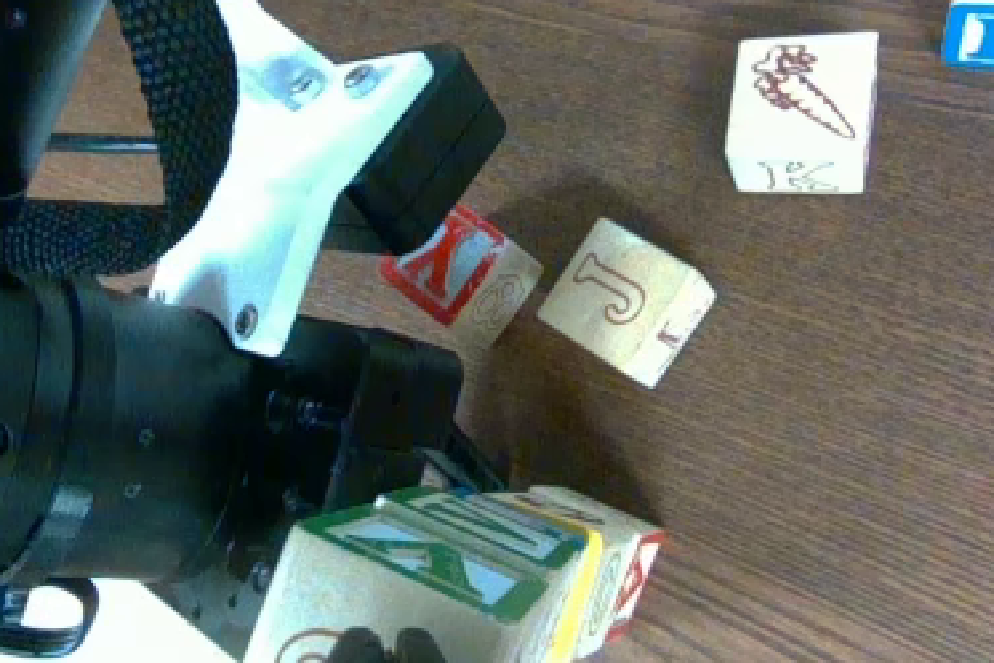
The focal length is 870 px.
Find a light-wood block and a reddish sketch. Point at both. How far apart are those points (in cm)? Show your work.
Light-wood block: pixel (632, 296), depth ≈ 21.4 cm
Reddish sketch: pixel (784, 83), depth ≈ 20.5 cm
Gap across the image ≈ 6.1 cm
Depth gap = 21.4 - 20.5 = 0.9 cm
Distance = √(gap across the image² + depth gap²) = √(6.1² + 0.9²) = 6.2 cm
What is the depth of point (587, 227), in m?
0.255
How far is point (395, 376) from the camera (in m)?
0.158
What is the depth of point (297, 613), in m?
0.110
